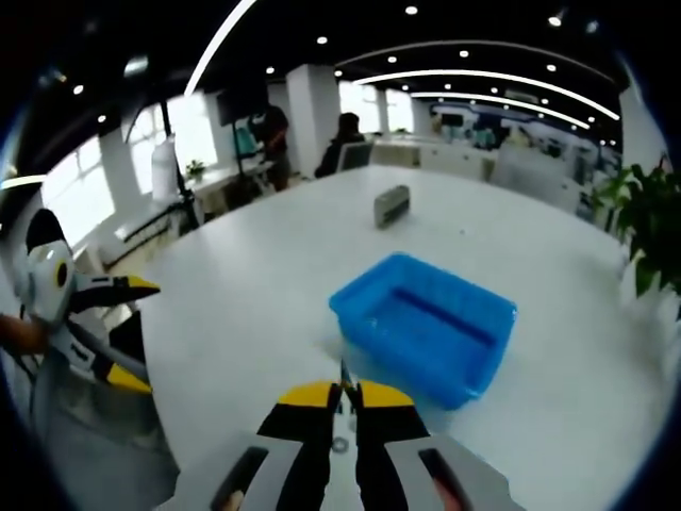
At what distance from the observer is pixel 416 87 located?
4.28 meters

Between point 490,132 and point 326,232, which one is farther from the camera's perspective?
point 490,132

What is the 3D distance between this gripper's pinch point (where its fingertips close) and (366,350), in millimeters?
103

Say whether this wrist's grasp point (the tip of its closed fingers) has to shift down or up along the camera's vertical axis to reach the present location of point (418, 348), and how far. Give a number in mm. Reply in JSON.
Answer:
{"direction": "down", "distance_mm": 23}

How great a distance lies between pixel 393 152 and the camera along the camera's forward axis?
3.23 m

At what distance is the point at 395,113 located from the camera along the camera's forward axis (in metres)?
4.92

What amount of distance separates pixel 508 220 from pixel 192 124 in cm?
455.0

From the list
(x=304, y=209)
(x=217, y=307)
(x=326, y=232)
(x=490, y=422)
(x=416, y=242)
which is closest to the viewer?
(x=490, y=422)

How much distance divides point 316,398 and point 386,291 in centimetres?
22.0

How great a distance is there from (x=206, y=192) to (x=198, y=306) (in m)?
1.84

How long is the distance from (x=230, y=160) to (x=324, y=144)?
1820 mm

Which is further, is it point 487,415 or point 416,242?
point 416,242

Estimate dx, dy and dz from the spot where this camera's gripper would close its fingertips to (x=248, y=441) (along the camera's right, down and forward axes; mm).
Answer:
(-33, -10, -77)

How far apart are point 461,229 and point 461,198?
23.5cm

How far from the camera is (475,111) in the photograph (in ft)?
11.88

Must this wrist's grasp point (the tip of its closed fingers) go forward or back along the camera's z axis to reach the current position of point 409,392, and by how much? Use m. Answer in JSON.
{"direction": "forward", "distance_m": 0.061}

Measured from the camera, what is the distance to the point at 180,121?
2.47 metres

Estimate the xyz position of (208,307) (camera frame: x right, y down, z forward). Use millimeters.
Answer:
(-218, 59, 312)

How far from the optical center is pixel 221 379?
0.21m

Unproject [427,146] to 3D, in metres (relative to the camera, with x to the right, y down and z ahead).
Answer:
(1.005, -1.497, 2.277)

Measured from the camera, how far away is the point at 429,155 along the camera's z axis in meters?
2.31

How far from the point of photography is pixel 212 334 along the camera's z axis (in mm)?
264

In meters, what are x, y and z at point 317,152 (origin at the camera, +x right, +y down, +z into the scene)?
(-0.467, -2.105, 3.607)

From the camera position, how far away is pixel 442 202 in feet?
1.89

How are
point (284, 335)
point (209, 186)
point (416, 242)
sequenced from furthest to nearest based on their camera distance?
1. point (209, 186)
2. point (416, 242)
3. point (284, 335)

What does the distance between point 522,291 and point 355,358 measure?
0.902 feet

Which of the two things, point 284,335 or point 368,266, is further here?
point 368,266
